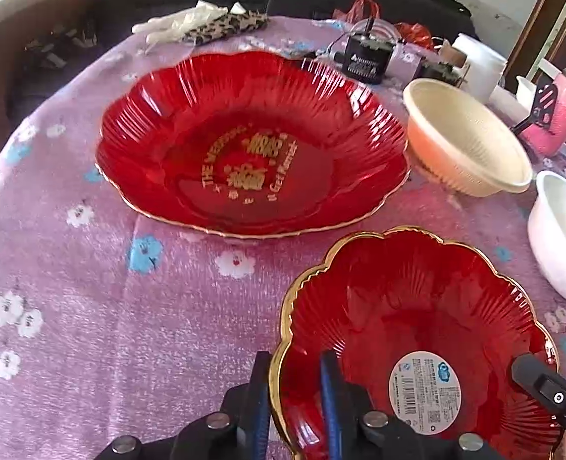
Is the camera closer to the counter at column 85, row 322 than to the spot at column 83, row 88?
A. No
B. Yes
B. Yes
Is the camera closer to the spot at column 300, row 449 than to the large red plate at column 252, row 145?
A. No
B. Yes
B. Yes
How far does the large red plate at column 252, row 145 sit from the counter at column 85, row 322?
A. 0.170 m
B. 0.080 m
A. 0.170 m
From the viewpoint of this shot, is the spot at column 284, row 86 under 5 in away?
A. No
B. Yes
A. No
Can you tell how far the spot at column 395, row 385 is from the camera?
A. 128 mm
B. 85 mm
A. 128 mm
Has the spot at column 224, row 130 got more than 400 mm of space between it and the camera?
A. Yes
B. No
B. No
